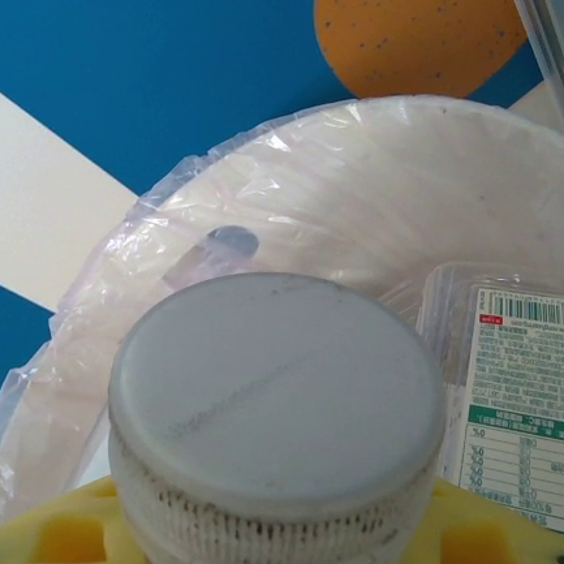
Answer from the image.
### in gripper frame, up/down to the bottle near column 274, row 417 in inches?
1.4 inches up

